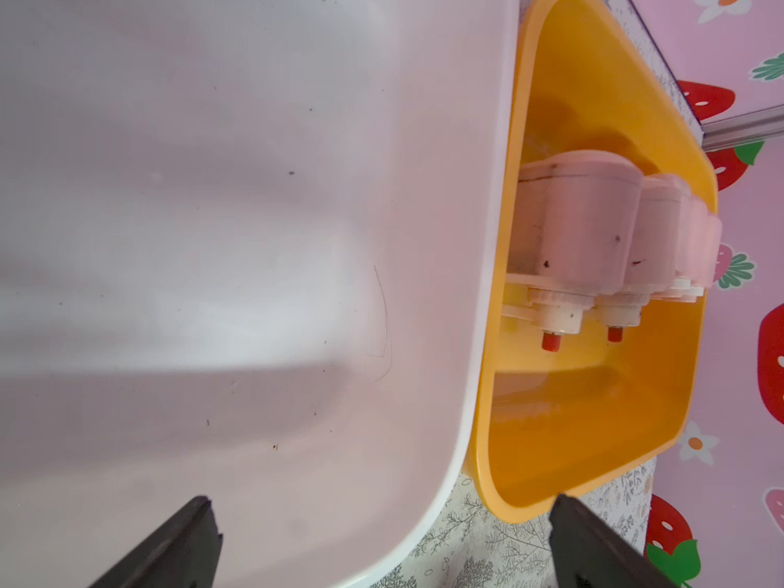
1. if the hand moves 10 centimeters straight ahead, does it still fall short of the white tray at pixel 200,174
no
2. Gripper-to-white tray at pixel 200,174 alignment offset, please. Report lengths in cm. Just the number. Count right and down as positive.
-7.4, -7.0
